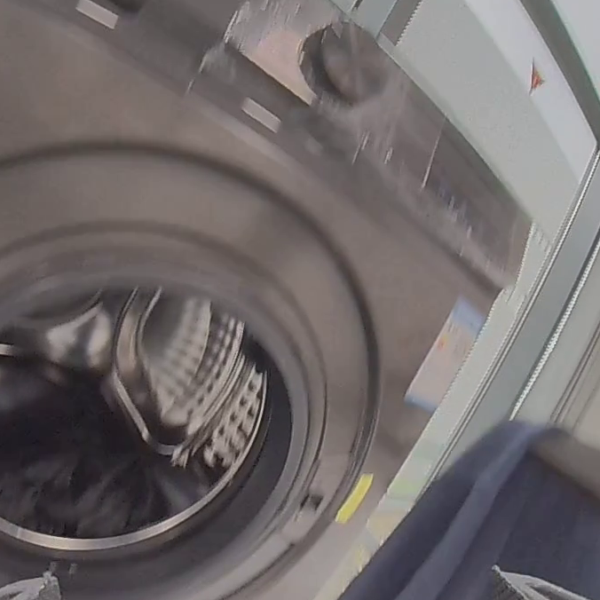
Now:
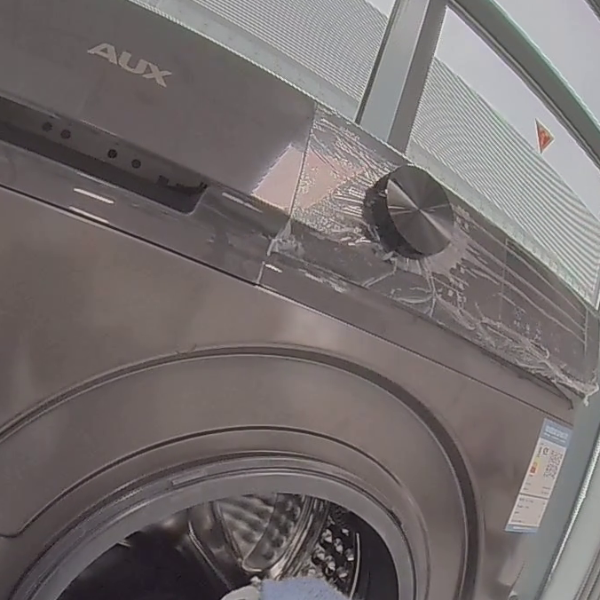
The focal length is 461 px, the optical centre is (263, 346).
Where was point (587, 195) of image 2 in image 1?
[568, 145]
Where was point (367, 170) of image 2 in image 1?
[312, 16]
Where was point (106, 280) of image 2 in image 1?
[48, 66]
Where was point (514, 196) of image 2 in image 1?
[494, 128]
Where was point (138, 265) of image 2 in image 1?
[78, 56]
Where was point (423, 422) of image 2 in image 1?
[333, 264]
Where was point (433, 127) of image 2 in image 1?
[425, 39]
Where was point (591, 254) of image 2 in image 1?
[561, 200]
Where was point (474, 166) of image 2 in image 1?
[459, 88]
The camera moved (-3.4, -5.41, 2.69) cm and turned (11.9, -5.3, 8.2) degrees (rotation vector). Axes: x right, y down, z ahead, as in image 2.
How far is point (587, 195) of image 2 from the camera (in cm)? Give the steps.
Same point in image 1: (568, 145)
Lens distortion: too large to triangulate
Estimated depth ≈ 171.9 cm
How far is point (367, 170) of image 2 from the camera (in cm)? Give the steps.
Same point in image 1: (312, 16)
Lens distortion: too large to triangulate
Estimated depth ≈ 26.8 cm
